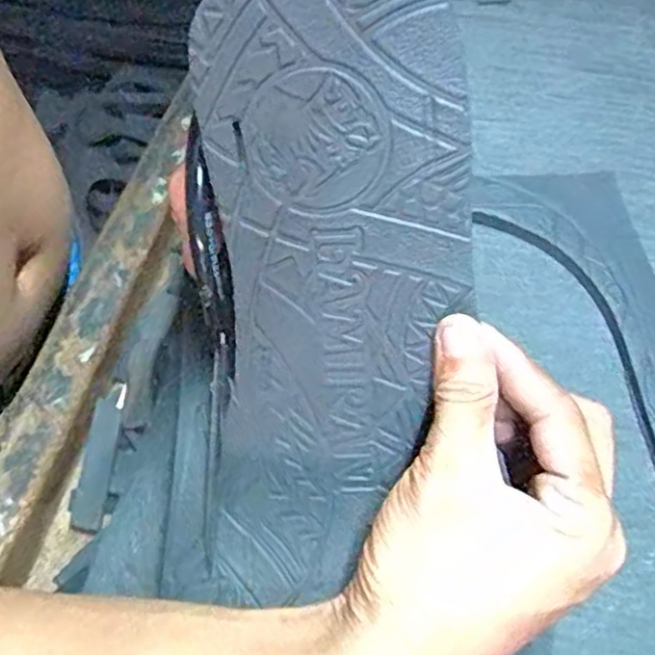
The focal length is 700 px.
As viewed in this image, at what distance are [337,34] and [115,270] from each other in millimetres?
272

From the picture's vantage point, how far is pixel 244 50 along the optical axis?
219 millimetres

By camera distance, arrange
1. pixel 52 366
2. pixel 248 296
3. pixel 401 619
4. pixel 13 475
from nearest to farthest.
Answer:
pixel 401 619
pixel 248 296
pixel 13 475
pixel 52 366

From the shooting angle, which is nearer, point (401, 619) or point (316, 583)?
point (401, 619)

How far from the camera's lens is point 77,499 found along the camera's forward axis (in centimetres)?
39.1

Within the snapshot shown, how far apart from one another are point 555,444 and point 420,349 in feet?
0.185

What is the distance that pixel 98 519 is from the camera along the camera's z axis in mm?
386

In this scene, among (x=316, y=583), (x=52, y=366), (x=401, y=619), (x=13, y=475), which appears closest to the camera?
(x=401, y=619)

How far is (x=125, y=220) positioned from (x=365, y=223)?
0.272 metres

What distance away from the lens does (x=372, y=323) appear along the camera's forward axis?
26.0 cm

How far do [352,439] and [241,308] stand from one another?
6.8 centimetres

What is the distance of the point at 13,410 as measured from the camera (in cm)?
38.2

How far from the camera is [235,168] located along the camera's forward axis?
24.0 cm

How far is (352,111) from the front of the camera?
0.225 m

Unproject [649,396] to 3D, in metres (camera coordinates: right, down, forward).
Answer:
(0.164, 0.034, 0.361)

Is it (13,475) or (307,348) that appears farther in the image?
(13,475)

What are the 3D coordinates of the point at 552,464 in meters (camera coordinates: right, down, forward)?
(0.077, 0.046, 0.243)

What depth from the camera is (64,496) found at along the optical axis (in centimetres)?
39.1

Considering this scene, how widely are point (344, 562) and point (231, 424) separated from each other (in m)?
0.072

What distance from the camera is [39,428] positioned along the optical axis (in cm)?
37.8

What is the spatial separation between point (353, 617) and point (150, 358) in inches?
9.46

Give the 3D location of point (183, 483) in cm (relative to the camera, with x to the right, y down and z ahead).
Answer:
(-6.1, 6.5, 30.4)

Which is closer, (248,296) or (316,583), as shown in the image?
(248,296)
